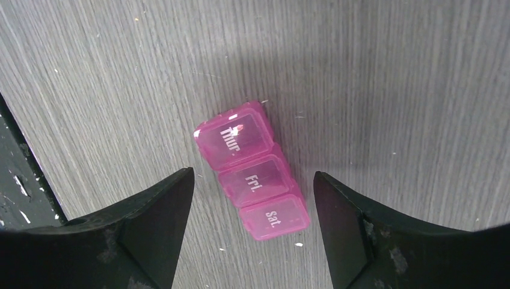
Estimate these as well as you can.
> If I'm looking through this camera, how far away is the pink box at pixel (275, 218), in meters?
0.161 m
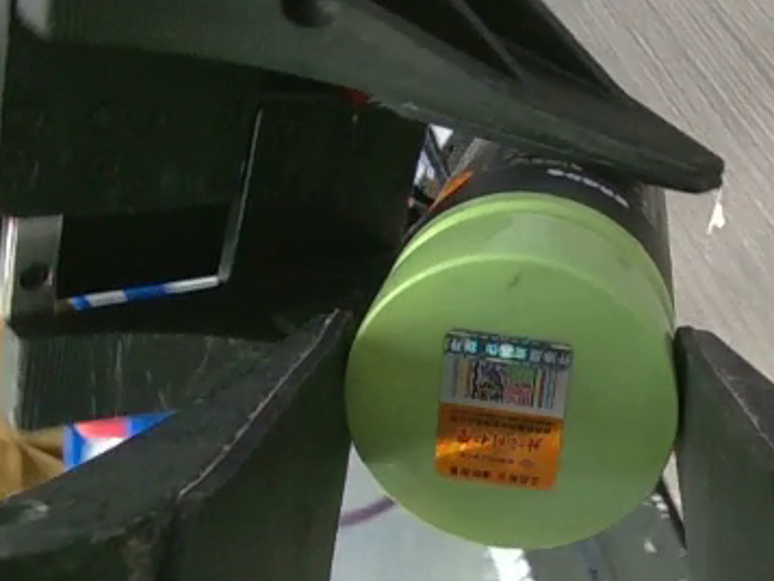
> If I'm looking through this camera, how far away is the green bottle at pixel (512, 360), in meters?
0.132 m
